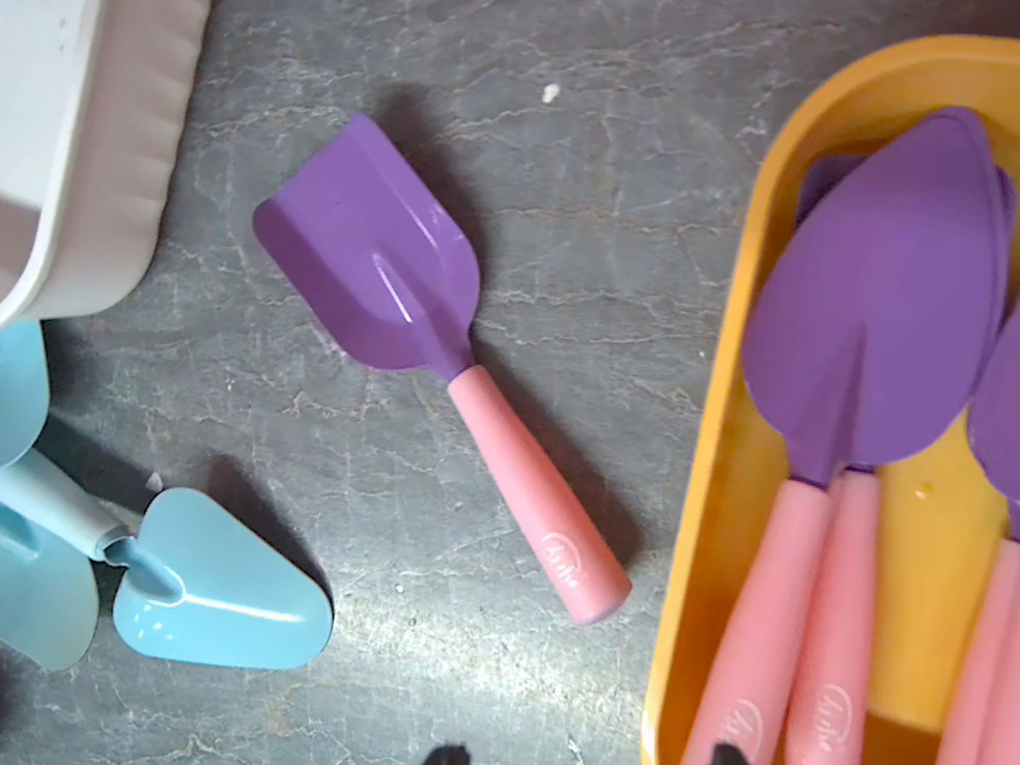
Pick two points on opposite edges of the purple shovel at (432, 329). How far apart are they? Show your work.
True span ≈ 19.6 cm
Opposite edges: (304, 167), (624, 573)
Apparent span = √((624 − 304)² + (573 − 167)²) = 517 px
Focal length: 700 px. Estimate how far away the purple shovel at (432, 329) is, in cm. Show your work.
Depth = focal length × true span ÷ apparent span = 700 × 19.6 ÷ 517 = 26.5 cm
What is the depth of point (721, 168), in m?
0.265
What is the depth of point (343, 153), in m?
0.277
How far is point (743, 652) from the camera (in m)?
0.216
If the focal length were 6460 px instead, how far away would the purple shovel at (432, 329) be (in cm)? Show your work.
Depth = focal length × true span ÷ apparent span = 6460 × 19.6 ÷ 517 = 244.9 cm
